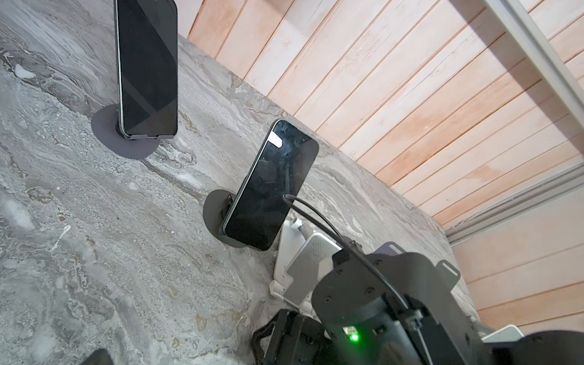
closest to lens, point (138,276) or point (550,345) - point (550,345)
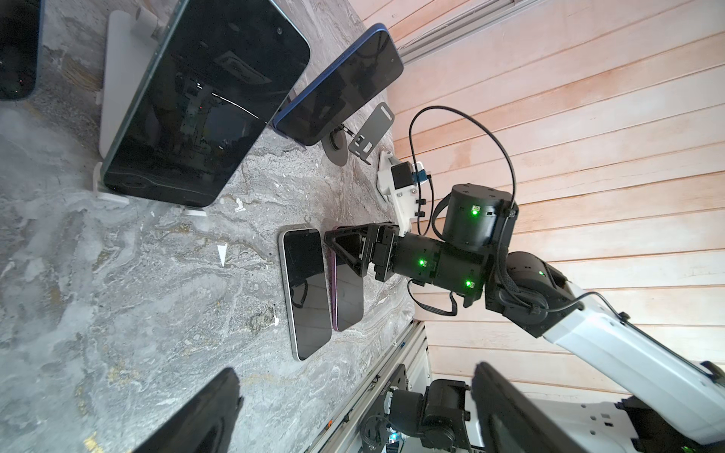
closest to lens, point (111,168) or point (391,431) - point (111,168)
